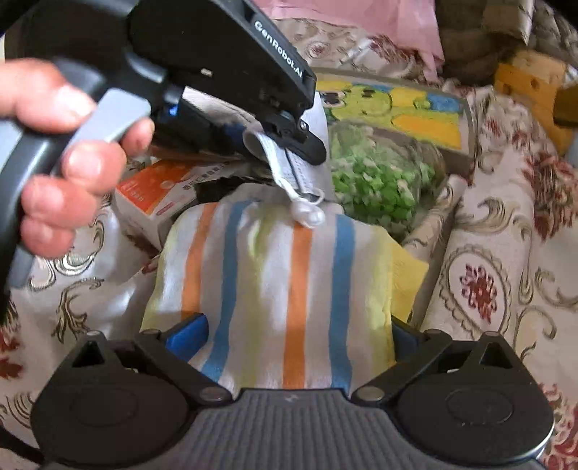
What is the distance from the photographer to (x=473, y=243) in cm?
18.0

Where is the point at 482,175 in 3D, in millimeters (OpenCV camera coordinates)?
(241, -97, 269)

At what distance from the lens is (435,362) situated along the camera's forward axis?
6.9 centimetres

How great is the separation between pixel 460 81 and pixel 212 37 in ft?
2.517

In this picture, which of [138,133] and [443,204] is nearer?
[138,133]

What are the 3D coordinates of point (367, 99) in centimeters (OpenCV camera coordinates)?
(14.1, -28.6, 43.3)

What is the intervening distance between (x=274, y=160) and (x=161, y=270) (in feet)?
0.318

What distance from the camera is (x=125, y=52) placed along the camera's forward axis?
0.200 ft

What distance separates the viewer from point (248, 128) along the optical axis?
149mm

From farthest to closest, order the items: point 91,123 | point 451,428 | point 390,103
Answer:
point 390,103, point 91,123, point 451,428

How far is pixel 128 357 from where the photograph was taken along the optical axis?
0.072 meters

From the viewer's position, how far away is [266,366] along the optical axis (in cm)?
12.2

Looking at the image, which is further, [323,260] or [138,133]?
[323,260]

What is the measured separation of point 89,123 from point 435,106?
52.8 centimetres

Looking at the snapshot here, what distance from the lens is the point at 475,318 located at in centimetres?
14.6

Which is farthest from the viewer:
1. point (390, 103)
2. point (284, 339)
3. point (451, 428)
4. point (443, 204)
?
point (390, 103)

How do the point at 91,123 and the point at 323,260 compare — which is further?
the point at 323,260

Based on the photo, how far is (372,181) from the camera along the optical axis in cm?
21.7

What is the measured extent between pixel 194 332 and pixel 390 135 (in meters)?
0.264

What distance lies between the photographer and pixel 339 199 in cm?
22.2

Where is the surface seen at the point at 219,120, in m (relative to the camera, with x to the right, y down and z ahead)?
(-0.046, -0.082, 0.150)

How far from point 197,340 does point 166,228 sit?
12.9 centimetres

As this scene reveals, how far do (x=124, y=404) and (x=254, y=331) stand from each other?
89 millimetres
